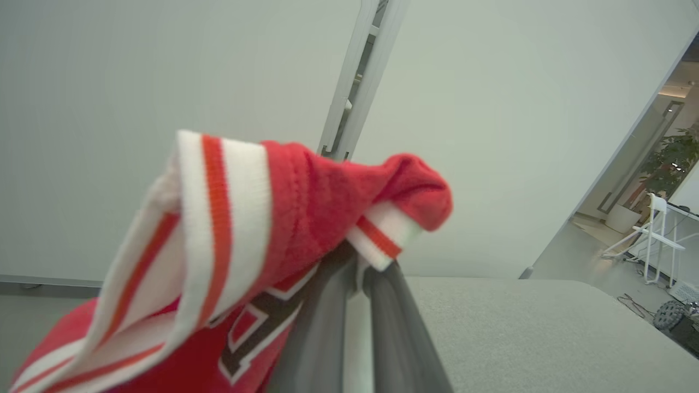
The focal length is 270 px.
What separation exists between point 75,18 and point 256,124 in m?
0.306

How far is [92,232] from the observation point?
20.69 inches

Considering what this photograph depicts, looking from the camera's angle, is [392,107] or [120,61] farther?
[392,107]

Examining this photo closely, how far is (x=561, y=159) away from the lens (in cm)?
85.1

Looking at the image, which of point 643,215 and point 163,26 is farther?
point 643,215

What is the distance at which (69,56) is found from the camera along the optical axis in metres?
0.393

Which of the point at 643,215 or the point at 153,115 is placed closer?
the point at 153,115

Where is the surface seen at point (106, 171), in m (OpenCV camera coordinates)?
(-0.455, -0.047, 0.485)

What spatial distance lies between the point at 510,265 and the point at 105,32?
52.43 inches

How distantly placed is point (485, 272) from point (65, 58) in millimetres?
1266

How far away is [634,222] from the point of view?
326.3 centimetres

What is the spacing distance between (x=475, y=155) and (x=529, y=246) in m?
0.563

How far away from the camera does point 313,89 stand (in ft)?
1.752

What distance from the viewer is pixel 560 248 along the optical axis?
246.3 centimetres

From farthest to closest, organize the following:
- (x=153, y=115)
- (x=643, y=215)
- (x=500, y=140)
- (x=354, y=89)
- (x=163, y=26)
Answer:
(x=643, y=215)
(x=500, y=140)
(x=354, y=89)
(x=153, y=115)
(x=163, y=26)

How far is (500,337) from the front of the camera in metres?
0.424

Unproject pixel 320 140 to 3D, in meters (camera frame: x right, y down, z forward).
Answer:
(-0.062, -0.123, 0.591)

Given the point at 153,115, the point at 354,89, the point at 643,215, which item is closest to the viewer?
the point at 153,115

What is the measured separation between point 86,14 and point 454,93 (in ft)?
2.275

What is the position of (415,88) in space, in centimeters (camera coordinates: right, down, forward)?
(14.9, -24.0, 59.3)

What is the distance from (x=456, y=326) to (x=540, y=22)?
693 mm

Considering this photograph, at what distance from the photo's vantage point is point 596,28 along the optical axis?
0.649 m

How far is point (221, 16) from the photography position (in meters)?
0.431
